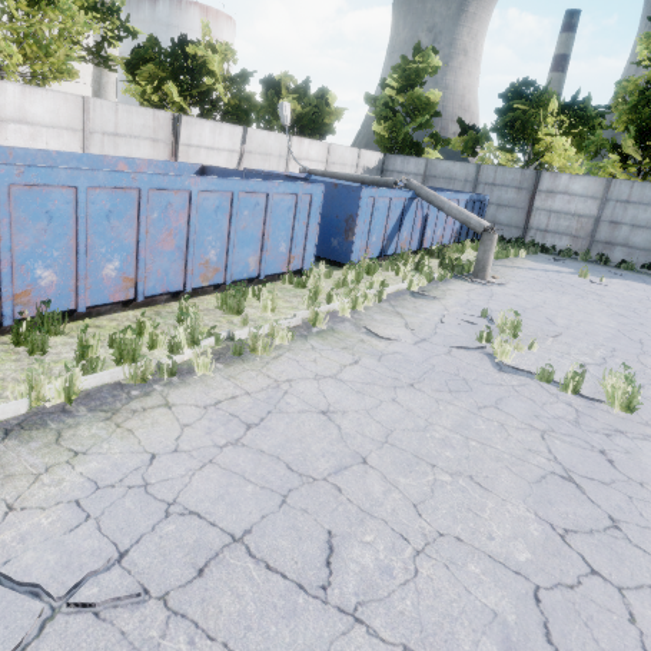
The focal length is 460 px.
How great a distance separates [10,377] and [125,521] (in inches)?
109

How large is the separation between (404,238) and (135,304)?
9771 millimetres

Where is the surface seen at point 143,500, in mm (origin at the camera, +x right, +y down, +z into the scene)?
(-1489, 1401, 3815)

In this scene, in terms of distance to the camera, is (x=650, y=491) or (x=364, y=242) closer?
(x=650, y=491)

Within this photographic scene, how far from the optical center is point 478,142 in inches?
1138

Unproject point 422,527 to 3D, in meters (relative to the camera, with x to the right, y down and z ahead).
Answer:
(0.80, 1.66, 4.07)

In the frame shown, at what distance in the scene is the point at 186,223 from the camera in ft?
25.5

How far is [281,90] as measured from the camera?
23196 mm

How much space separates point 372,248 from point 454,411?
8162mm

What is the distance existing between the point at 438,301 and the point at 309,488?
24.9 ft

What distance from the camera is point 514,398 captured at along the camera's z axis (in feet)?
21.9

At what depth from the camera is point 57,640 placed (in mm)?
2745

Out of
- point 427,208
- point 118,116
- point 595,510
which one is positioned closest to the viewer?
point 595,510

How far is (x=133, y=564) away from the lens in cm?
327

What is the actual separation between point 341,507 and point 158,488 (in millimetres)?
1566

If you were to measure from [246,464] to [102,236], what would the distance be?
4.26 metres

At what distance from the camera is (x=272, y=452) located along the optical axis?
4660mm

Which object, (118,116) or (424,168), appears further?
(424,168)

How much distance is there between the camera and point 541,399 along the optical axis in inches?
266

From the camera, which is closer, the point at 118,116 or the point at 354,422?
the point at 354,422

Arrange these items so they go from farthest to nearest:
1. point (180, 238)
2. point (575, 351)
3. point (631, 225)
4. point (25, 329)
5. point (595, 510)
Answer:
point (631, 225) > point (575, 351) > point (180, 238) > point (25, 329) > point (595, 510)

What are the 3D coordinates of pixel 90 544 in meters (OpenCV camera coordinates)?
(-1.66, 1.52, 3.31)

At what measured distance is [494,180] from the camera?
23.3 metres
